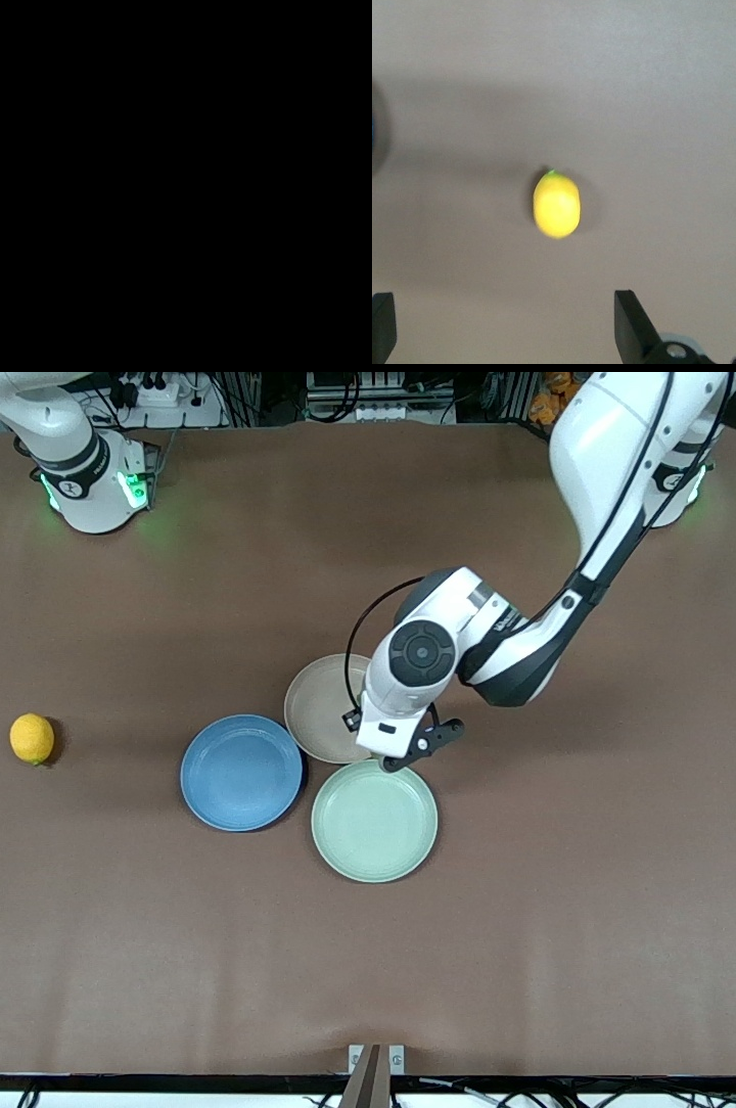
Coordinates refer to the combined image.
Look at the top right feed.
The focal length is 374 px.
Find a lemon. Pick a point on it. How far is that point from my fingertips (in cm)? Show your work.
Where the fingertips would meet: pixel (506, 295), depth ~ 16.4 cm
Lemon: pixel (556, 204), depth ~ 45.0 cm
Ahead = object depth - fingertip depth = 45.0 - 16.4 = 28.6 cm
Right of the fingertips ~ 4.2 cm
Down from the fingertips ~ -0.6 cm
Straight-line distance = sqrt(ahead**2 + right**2 + down**2) = sqrt(28.6**2 + 4.2**2 + (-0.6)**2) = 28.9 cm
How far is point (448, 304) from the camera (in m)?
0.572
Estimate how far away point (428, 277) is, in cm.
56.3
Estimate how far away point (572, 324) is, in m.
0.563
